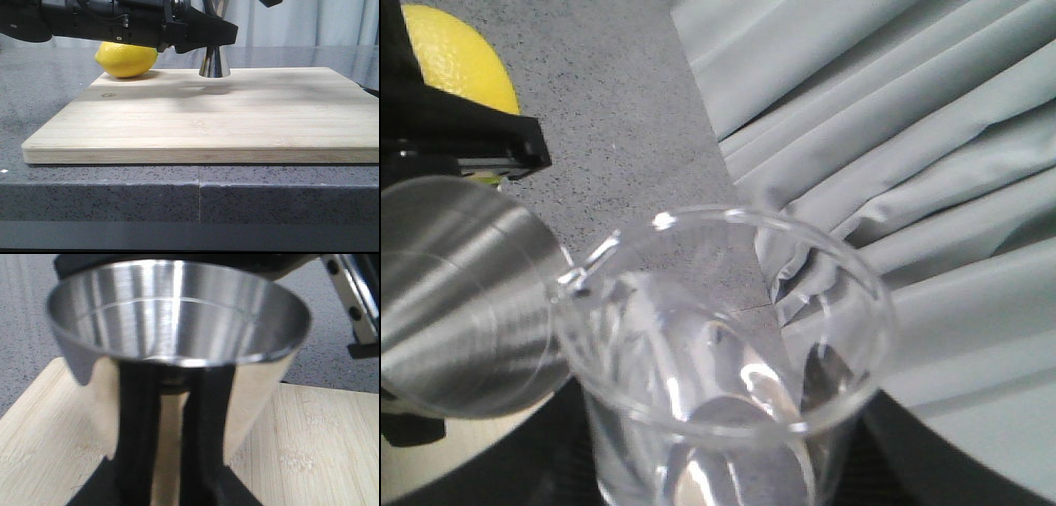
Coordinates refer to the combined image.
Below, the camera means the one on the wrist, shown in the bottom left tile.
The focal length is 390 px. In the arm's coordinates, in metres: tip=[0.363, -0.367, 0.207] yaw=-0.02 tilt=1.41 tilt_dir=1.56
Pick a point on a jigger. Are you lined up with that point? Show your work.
Jigger: at (174, 333)
Going straight down, the gripper lands at: (162, 468)
Gap right in the image ≈ 0.004 m
Gap up in the image ≈ 0.005 m
Image right, in the arm's axes = (cos(yaw), sin(yaw)) = (cos(-0.02), sin(-0.02)) = (1.000, -0.020)
Image up, in the arm's axes = (-sin(yaw), cos(yaw)) = (0.020, 1.000)
Move = gap right · image right + gap up · image up = 0.004 · (1.000, -0.020) + 0.005 · (0.020, 1.000) = (0.004, 0.005) m
New position = tip + move = (0.363, -0.367) + (0.004, 0.005) = (0.367, -0.362) m
Length of the move = √(0.004² + 0.005²) = 0.006 m
Lined up (within 0.02 m)? 0.006 < 0.02, so yes
